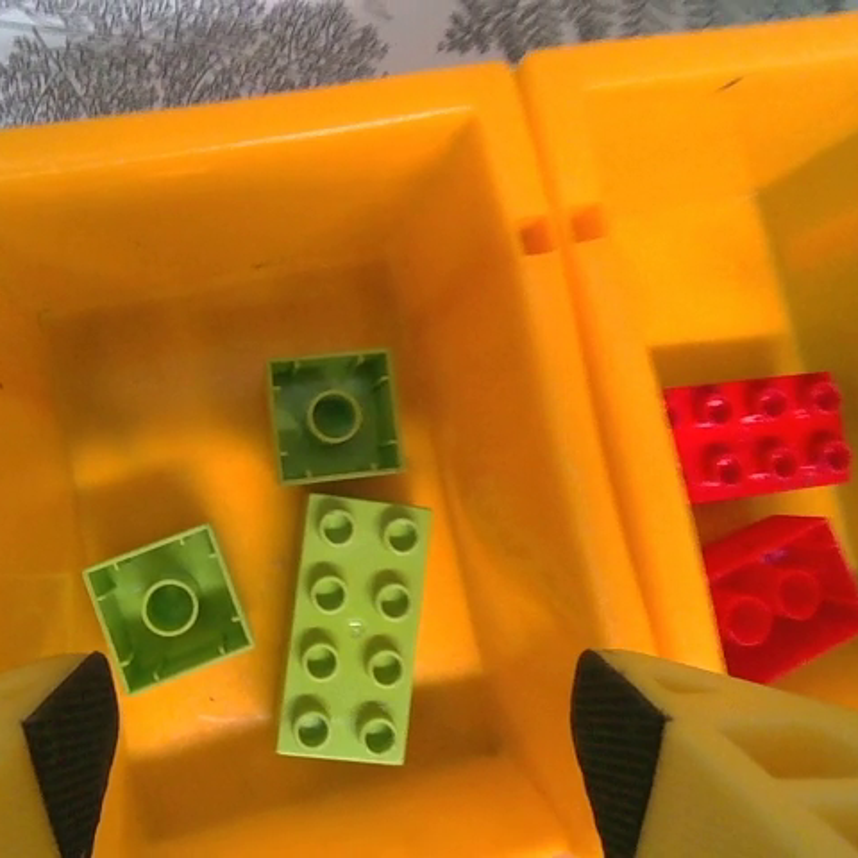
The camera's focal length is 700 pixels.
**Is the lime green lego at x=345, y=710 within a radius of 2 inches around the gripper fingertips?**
No.

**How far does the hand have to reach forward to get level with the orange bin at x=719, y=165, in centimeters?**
13 centimeters along the approach axis.

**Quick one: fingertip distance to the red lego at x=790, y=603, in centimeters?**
approx 15 centimeters

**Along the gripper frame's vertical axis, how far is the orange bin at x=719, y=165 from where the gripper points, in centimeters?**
It's 6 centimeters up.

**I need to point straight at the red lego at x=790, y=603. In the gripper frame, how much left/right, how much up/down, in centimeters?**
It's 12 centimeters right and 5 centimeters down in the gripper's frame.

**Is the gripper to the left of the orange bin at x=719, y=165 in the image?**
Yes.

